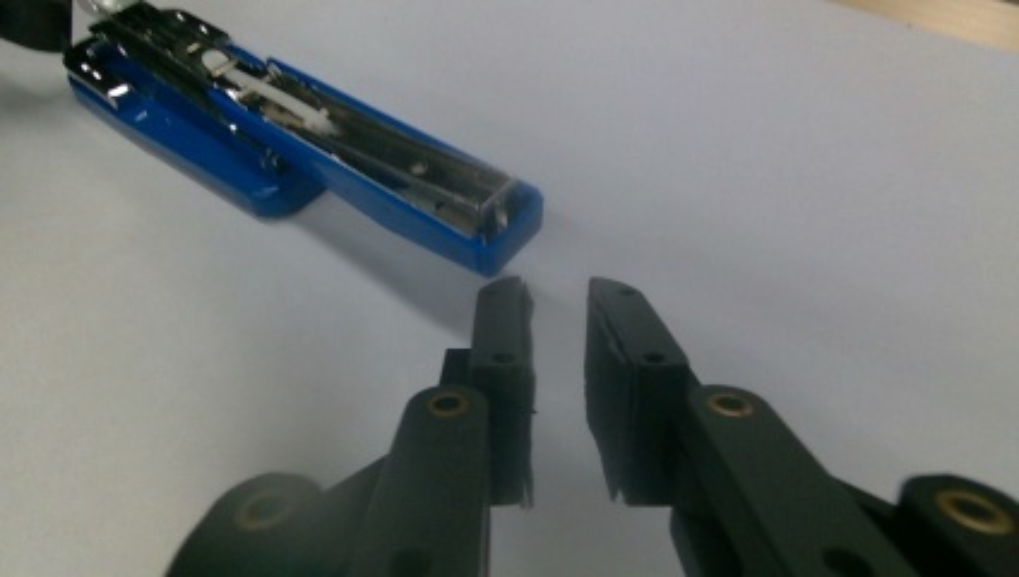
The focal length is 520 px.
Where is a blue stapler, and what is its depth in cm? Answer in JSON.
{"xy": [263, 131], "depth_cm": 15.8}
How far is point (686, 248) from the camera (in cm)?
16.5
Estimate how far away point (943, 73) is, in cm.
21.7
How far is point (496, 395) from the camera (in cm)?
7.4
